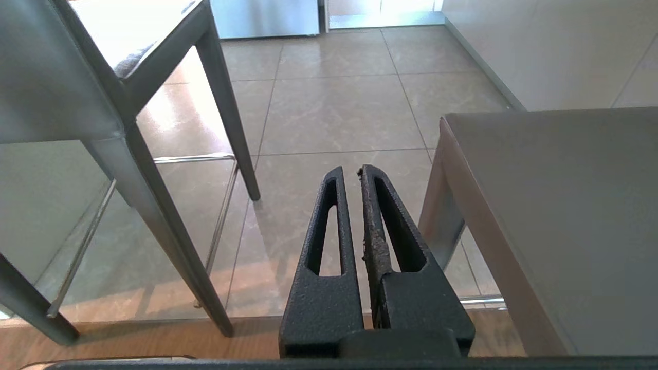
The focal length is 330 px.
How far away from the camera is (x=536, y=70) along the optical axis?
3.497ft

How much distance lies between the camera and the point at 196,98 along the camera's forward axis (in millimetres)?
1461

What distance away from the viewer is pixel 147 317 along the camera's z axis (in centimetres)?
74.4

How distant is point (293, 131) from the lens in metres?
1.248

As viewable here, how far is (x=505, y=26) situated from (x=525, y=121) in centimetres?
120.7

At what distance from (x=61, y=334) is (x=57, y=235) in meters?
0.329

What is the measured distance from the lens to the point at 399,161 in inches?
43.17

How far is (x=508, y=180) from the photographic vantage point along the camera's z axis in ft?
0.759

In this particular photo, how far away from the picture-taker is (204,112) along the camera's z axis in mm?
1382

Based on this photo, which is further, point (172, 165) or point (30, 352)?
point (172, 165)

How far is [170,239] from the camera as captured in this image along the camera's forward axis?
0.482m

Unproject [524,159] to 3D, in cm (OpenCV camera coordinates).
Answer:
(14.7, -2.2, 24.6)

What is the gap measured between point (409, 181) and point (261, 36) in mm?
1400

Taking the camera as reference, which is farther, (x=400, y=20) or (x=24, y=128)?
(x=400, y=20)

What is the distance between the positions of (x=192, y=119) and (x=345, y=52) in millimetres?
877

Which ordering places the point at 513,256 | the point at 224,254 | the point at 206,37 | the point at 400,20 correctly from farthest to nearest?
the point at 400,20, the point at 224,254, the point at 206,37, the point at 513,256

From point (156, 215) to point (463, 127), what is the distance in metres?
0.397

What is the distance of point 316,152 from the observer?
1149 mm

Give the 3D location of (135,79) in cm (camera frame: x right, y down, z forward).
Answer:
(-23.0, -12.9, 39.2)

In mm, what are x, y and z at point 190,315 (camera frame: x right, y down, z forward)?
(-310, 287, 744)

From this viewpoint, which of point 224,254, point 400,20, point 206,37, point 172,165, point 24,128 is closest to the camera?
point 24,128

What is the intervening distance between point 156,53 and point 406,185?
76.0cm

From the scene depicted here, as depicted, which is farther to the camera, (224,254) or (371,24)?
(371,24)
